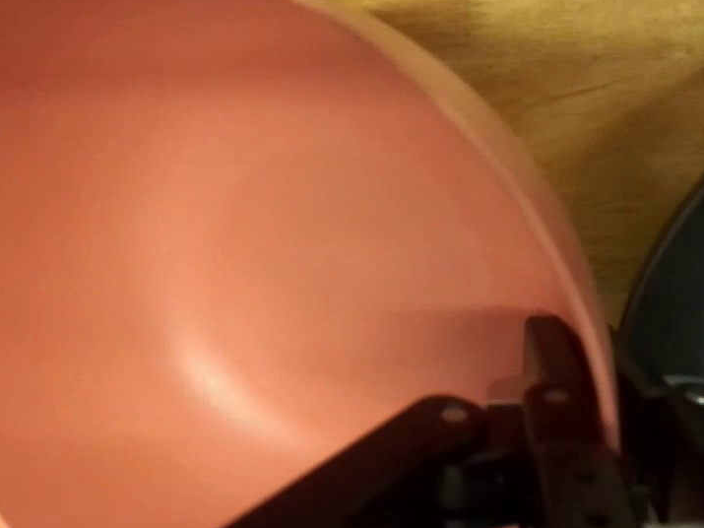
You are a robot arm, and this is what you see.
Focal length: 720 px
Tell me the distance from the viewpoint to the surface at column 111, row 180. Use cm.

20 centimetres.

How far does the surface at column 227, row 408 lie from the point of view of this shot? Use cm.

22 centimetres.

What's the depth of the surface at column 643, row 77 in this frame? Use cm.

21 centimetres.

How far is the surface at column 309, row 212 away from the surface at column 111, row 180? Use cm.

5 centimetres.

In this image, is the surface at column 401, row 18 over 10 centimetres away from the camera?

Yes.

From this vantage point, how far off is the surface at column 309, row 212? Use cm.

20 centimetres.

